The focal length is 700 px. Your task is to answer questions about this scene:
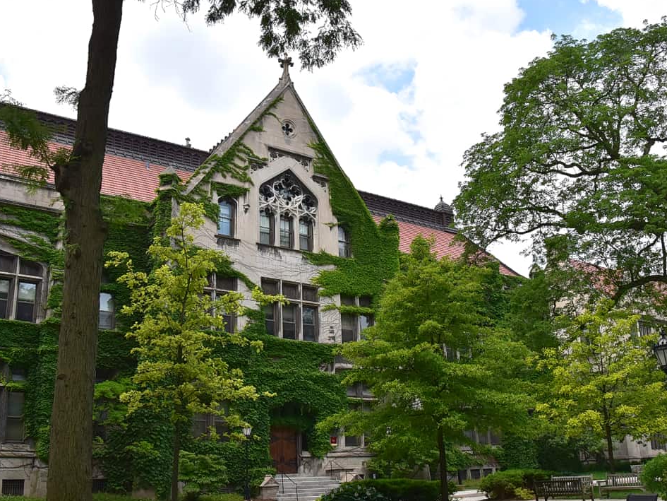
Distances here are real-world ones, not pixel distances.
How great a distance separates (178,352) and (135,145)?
2105 centimetres

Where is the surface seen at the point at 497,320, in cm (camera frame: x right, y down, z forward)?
(939, 400, 4044)

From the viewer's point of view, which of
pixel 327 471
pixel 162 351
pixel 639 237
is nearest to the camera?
pixel 162 351

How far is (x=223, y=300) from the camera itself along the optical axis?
17949mm

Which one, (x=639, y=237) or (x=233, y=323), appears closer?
(x=639, y=237)

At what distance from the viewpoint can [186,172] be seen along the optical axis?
36.3 meters

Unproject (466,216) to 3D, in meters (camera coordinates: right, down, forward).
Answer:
(4.94, -1.26, 26.23)

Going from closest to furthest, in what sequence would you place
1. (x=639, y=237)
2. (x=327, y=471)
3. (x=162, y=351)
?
1. (x=162, y=351)
2. (x=639, y=237)
3. (x=327, y=471)

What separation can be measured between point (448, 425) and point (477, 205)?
29.8 ft

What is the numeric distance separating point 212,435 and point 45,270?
43.0 ft

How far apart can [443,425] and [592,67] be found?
43.7 ft

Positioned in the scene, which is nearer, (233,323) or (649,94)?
(649,94)

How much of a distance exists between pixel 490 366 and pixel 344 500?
5907 millimetres

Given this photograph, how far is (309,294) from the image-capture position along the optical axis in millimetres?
33476

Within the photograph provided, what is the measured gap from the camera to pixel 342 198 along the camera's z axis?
3596 cm

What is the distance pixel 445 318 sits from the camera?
2152cm

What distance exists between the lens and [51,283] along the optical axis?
27.3 m

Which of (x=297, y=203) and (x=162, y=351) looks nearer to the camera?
(x=162, y=351)

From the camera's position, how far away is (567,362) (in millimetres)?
28192

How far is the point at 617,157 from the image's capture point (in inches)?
953

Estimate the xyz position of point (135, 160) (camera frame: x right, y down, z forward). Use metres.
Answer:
(-10.06, -4.60, 35.31)

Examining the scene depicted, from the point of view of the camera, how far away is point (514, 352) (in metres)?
21.6

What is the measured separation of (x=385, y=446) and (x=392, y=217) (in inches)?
712
